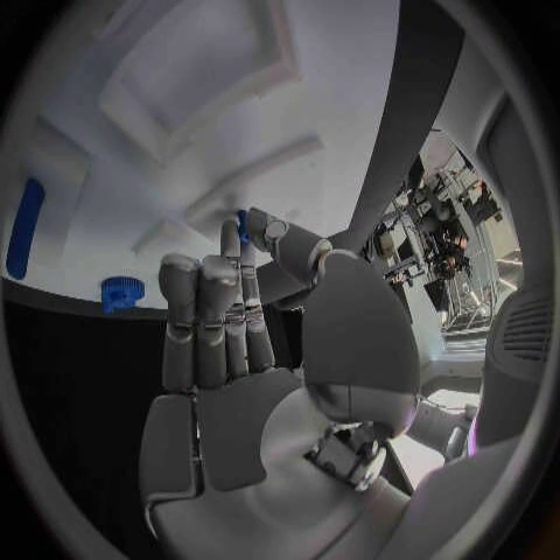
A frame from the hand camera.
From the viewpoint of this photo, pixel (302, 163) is 100 mm away.
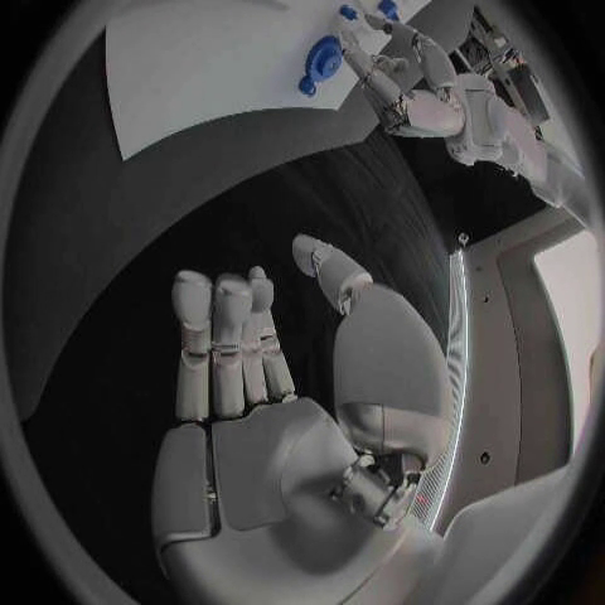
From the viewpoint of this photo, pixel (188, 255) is 250 mm away.
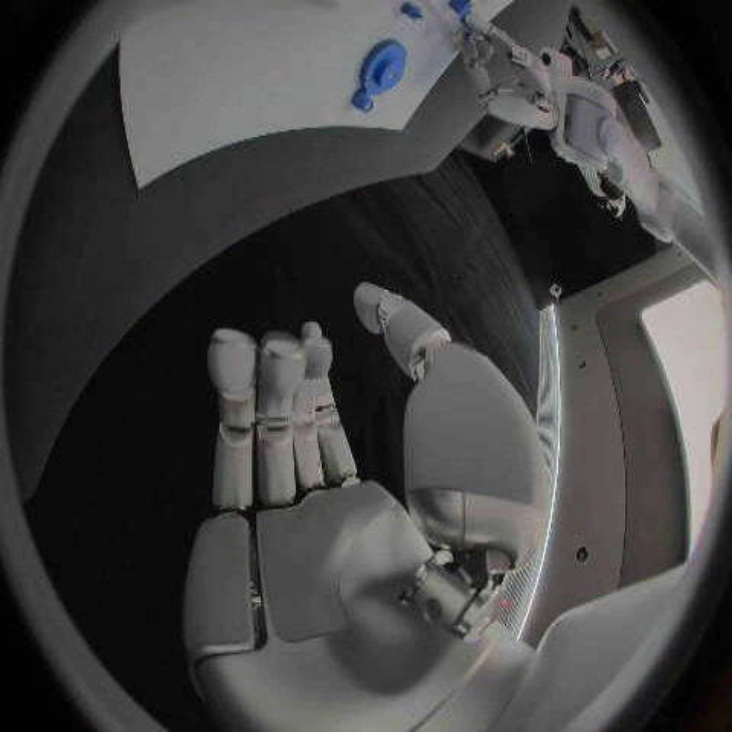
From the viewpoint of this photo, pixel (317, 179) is 268 mm away.
